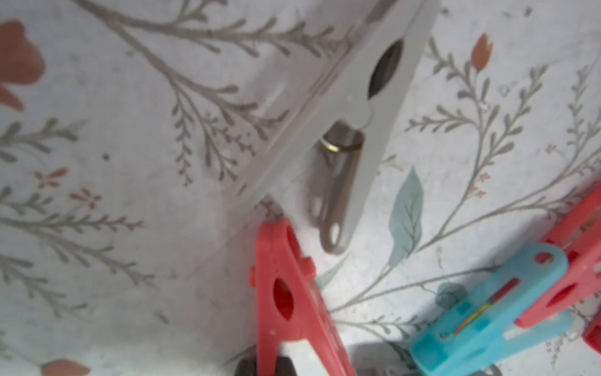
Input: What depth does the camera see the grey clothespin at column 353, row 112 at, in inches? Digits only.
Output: 2.6
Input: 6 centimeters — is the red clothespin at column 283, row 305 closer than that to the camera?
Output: No
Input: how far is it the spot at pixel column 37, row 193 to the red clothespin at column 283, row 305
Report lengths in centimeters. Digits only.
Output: 6.5
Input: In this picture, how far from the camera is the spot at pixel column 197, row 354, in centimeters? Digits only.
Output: 8.9
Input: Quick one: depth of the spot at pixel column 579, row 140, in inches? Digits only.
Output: 4.1
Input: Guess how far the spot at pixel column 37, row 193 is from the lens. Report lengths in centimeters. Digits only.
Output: 6.4
